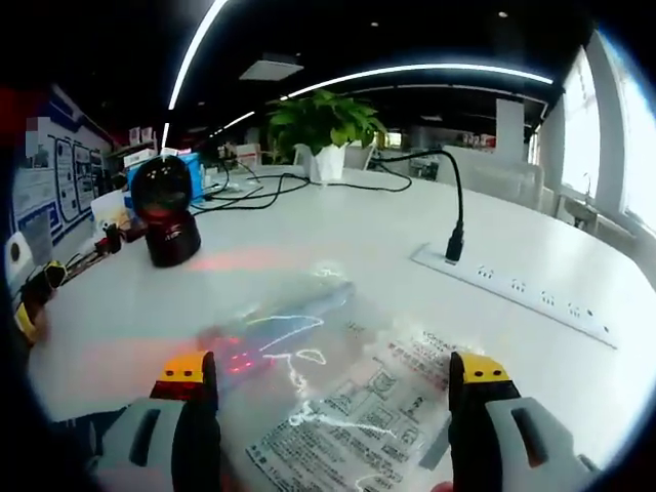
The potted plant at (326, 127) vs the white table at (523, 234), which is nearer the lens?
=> The white table.
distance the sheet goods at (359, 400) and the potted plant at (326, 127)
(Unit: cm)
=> 61.8 centimetres.
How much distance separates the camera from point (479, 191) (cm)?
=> 67.4 centimetres.
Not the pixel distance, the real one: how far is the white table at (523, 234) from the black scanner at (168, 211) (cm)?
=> 55.5 centimetres.
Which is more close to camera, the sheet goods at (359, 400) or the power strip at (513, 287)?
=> The sheet goods.
